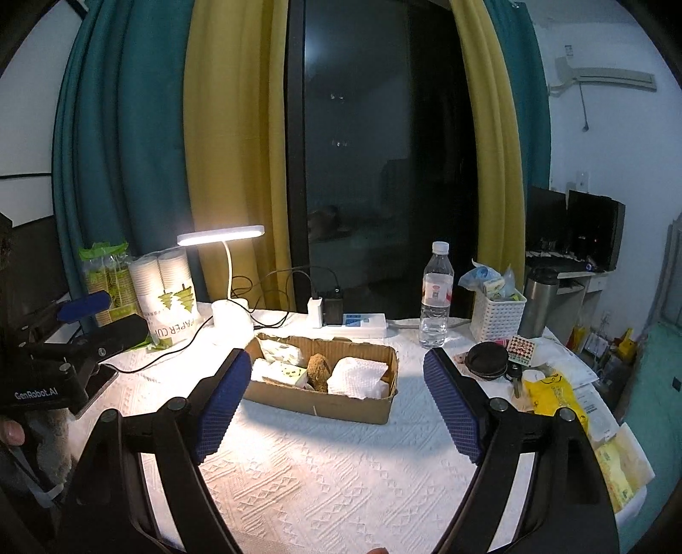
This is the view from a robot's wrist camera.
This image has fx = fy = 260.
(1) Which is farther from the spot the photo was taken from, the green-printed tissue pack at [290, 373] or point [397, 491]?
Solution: The green-printed tissue pack at [290, 373].
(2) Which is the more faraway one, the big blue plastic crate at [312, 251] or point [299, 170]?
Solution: Not in view.
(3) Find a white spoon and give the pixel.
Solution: Not found.
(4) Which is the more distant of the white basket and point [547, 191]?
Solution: Point [547, 191].
